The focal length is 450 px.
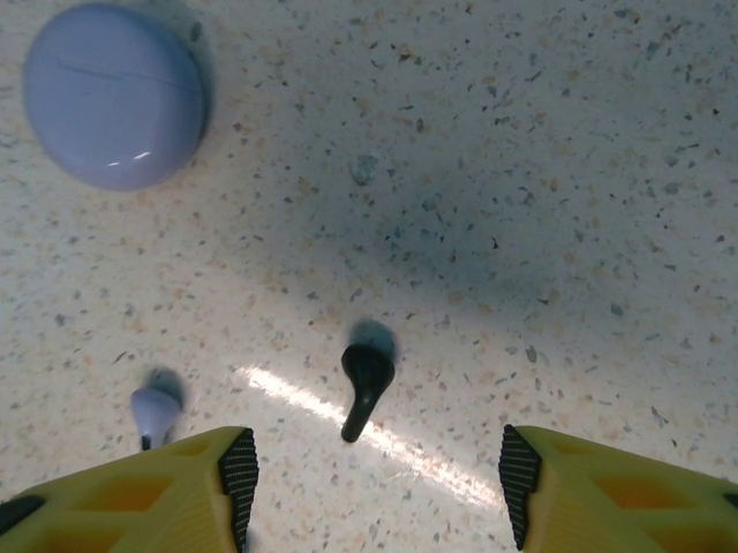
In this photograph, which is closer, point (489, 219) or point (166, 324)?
point (489, 219)

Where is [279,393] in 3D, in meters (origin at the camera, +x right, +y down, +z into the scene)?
(-0.029, 0.036, 0.146)

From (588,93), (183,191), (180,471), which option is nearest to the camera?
(180,471)

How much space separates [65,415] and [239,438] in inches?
4.53

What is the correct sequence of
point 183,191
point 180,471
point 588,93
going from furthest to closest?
point 183,191, point 588,93, point 180,471

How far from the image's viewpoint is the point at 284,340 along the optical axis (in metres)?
0.143

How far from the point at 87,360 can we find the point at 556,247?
157mm

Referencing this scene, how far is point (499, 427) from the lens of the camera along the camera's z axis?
13.7 cm

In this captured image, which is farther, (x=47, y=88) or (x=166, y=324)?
(x=166, y=324)

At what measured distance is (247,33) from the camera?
0.423 ft

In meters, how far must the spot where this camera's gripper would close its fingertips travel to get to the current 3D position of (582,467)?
0.039

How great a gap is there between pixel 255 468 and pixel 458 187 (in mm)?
88

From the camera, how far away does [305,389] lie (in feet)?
0.474

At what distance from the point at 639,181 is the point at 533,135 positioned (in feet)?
0.101

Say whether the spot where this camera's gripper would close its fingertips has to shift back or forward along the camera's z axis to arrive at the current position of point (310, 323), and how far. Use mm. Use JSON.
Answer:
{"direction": "forward", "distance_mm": 47}

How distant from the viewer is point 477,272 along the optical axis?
0.130 m

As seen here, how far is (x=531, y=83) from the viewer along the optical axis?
120mm

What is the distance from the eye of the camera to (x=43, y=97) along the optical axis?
12.3cm

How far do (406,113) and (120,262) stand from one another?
0.336 ft

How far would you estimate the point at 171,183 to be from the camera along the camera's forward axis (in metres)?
0.140

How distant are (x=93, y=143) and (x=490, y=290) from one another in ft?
0.387

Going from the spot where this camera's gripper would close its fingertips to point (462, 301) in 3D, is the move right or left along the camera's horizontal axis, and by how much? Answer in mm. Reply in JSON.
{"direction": "right", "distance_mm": 26}

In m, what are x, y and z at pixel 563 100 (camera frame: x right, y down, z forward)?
(0.051, -0.048, 0.120)

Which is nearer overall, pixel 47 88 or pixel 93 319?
pixel 47 88

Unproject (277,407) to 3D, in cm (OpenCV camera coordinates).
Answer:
(-3.0, 4.1, 14.7)

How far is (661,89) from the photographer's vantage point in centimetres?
11.6

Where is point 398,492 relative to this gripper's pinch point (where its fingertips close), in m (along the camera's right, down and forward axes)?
(0.008, 0.034, 0.052)
